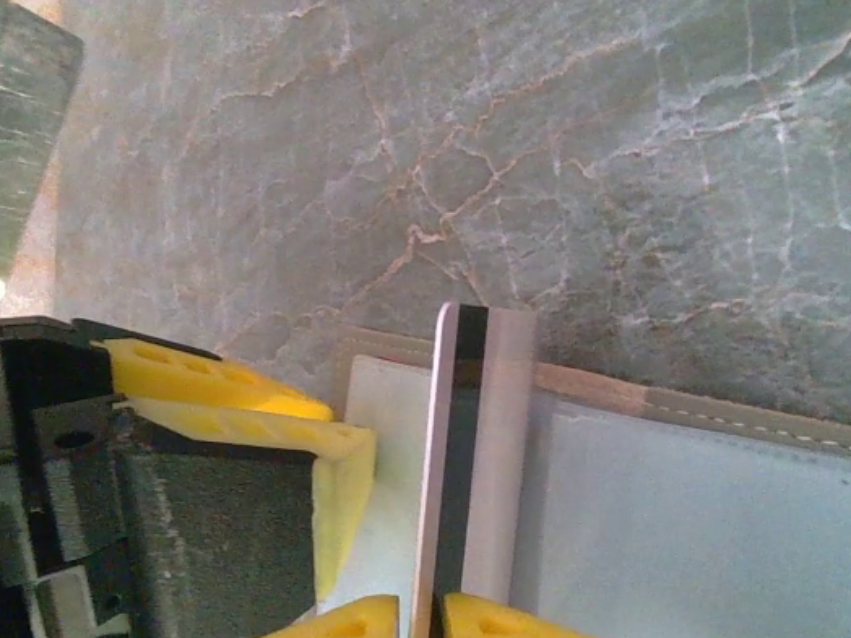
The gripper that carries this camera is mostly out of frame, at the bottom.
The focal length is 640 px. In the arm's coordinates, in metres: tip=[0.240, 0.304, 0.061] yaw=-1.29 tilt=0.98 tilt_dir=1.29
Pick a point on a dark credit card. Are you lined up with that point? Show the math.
Dark credit card: at (447, 424)
Going straight down, the gripper lands at: (605, 568)
Gap right in the image ≈ -0.003 m
Gap up in the image ≈ 0.029 m
Image right, in the arm's axes = (cos(yaw), sin(yaw)) = (cos(-1.29), sin(-1.29)) = (0.277, -0.961)
Image up, in the arm's axes = (-sin(yaw), cos(yaw)) = (0.961, 0.277)
Move = gap right · image right + gap up · image up = -0.003 · (0.277, -0.961) + 0.029 · (0.961, 0.277) = (0.027, 0.011) m
Target = tip + move = (0.240, 0.304) + (0.027, 0.011) = (0.267, 0.315) m
Length of the move = √(0.027² + 0.011²) = 0.029 m
Lined up (within 0.02 m)? 0.029 ≥ 0.02, so no
